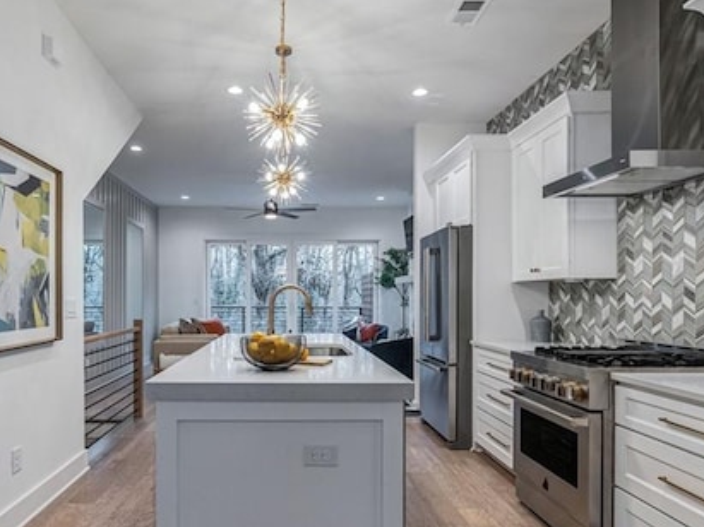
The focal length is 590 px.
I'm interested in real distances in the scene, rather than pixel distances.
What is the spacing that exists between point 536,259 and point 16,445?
11.4 ft

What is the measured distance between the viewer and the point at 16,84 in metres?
2.90

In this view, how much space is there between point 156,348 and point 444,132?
4.47m

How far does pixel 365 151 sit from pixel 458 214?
2226 mm

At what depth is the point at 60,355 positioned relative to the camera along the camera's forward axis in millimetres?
3411

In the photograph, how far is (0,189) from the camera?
2663 millimetres

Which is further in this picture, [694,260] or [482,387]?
[482,387]

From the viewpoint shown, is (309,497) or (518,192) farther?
(518,192)

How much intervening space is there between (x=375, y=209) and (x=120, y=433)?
7271 millimetres

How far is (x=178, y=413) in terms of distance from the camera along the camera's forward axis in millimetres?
1983

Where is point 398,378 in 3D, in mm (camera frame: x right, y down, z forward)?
(161, 419, 2126)

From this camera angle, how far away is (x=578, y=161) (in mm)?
3753

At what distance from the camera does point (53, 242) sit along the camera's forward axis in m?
3.29

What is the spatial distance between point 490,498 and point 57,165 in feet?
10.8

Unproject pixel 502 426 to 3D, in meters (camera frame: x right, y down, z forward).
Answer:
(1.01, 1.11, 4.05)

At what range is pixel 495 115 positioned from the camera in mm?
5741

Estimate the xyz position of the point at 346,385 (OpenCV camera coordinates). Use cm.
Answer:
(-2, 42, 202)

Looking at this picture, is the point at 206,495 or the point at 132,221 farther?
the point at 132,221

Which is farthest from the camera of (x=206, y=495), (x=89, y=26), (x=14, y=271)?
(x=89, y=26)

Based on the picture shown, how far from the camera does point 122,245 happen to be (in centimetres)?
842

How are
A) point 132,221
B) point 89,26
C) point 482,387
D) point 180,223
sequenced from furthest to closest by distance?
point 180,223 > point 132,221 > point 482,387 > point 89,26

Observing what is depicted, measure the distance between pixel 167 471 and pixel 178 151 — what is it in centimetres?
532

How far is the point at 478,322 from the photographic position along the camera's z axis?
467cm
